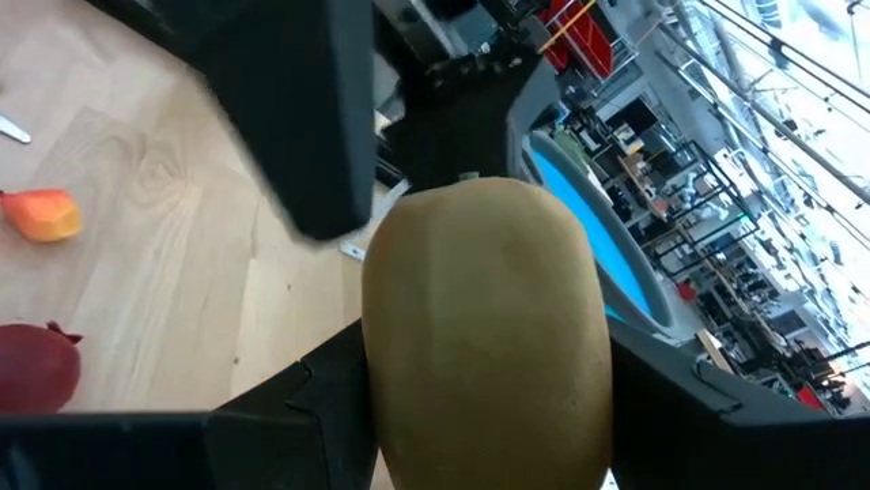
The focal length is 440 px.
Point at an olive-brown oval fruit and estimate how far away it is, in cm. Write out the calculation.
Location: (487, 345)
Edge pixels: (364, 334), (606, 334)
Apparent size = 606 − 364 = 242 px
True size ≈ 4.0 cm
Depth = focal length × true size / apparent size = 440 × 4.0 / 242 = 7.3 cm
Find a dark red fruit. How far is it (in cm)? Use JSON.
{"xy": [41, 361], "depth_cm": 19.0}
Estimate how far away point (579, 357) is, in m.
0.07
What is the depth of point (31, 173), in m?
0.27
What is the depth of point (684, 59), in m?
4.71
